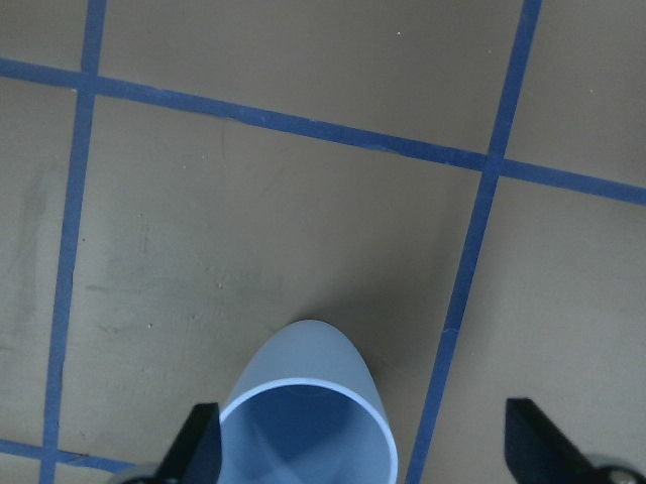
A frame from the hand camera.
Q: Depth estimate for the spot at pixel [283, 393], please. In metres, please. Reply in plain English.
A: Somewhere near 0.287 m.
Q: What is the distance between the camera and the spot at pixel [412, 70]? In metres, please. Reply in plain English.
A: I'd estimate 0.260 m.
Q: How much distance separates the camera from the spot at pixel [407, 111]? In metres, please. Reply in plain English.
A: 0.264 m from the camera.
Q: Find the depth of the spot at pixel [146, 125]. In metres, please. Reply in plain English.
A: Somewhere near 0.266 m.
